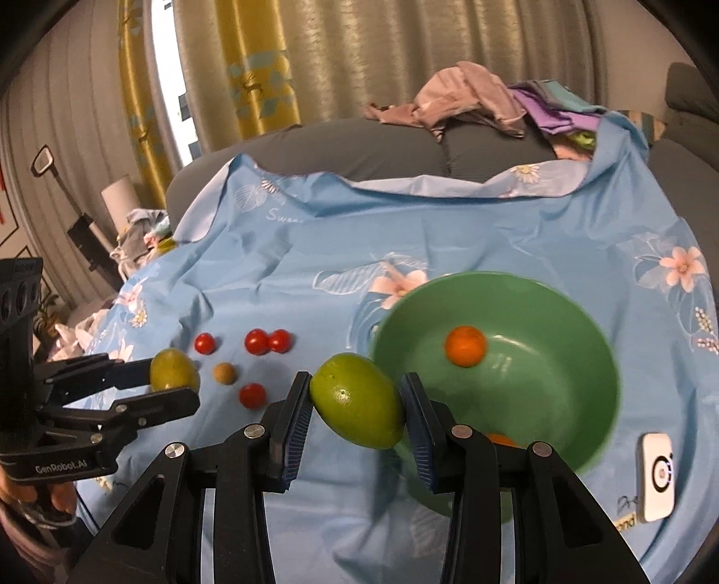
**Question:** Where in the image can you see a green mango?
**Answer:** (357,400)

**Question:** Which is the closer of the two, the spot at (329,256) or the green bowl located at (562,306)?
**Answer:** the green bowl located at (562,306)

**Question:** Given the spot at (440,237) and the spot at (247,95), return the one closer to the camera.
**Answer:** the spot at (440,237)

